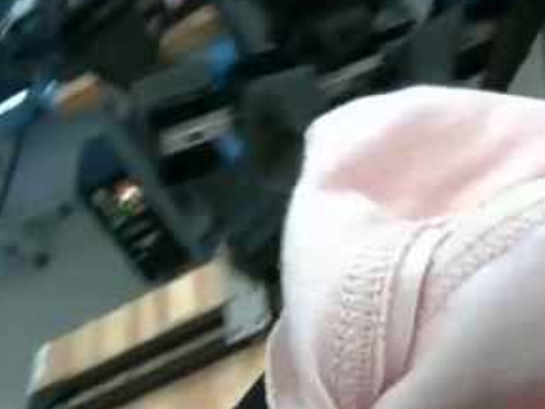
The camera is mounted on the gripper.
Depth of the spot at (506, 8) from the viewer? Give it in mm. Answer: Approx. 298 mm.
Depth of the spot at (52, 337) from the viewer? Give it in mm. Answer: Approx. 2409 mm.
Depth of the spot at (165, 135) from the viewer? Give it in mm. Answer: Approx. 258 mm.
